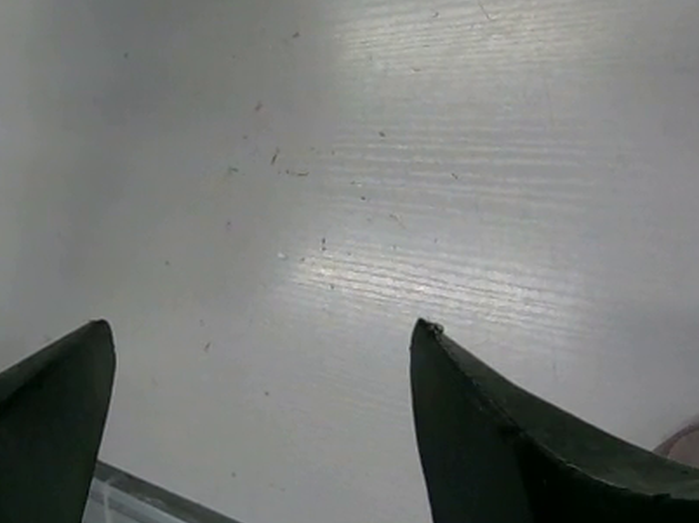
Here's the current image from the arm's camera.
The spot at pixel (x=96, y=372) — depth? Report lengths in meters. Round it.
approx. 0.13 m
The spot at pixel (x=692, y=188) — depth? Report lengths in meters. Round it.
approx. 0.26 m
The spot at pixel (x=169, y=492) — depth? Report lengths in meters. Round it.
approx. 0.45 m
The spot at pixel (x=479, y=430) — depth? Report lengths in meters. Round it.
approx. 0.10 m
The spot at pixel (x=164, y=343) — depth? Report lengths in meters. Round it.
approx. 0.42 m
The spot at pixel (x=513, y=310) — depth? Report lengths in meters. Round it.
approx. 0.30 m
